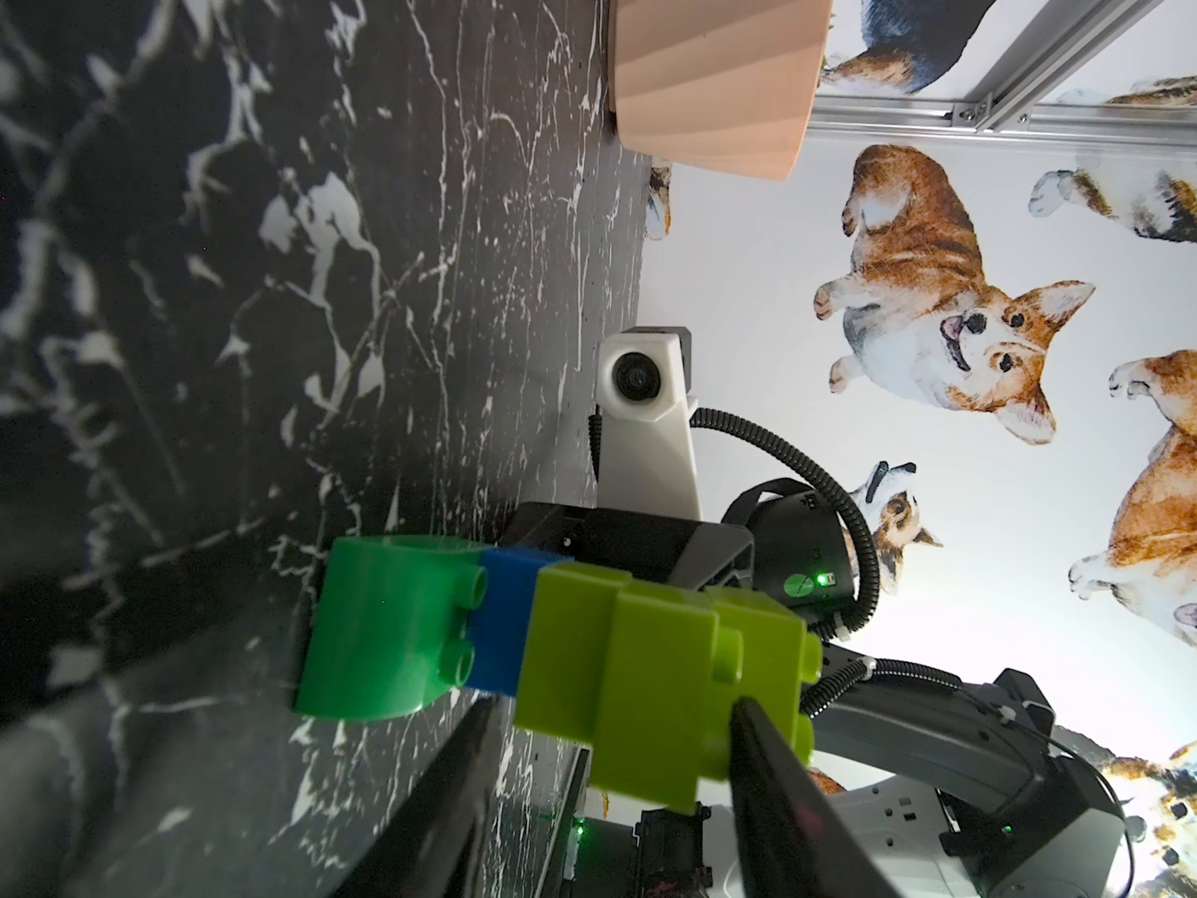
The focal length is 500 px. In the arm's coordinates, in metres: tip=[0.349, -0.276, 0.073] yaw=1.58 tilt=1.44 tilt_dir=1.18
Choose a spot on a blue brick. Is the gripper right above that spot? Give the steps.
Blue brick: at (509, 622)
Going straight down, the gripper lands at: (618, 725)
Gap right in the picture ≈ 0.018 m (measured in the arm's xy plane; from this camera angle, the point appears left of the landing spot)
Gap up in the picture ≈ -0.006 m (measured in the arm's xy plane; from this camera angle, the point appears above the landing spot)
Picture right, in the arm's axes = (cos(yaw), sin(yaw)) = (cos(1.58), sin(1.58)) = (-0.009, 1.000)
Picture up, in the arm's axes = (-sin(yaw), cos(yaw)) = (-1.000, -0.009)
Move = gap right × picture right + gap up × picture up = 0.018 × (-0.009, 1.000) + (-0.006) × (-1.000, -0.009) = (0.006, 0.018) m
New position = tip + move = (0.349, -0.276) + (0.006, 0.018) = (0.355, -0.258) m
Distance to move = √(0.006² + 0.018²) = 0.019 m
Lined up (within 0.02 m)? 0.019 < 0.02, so yes
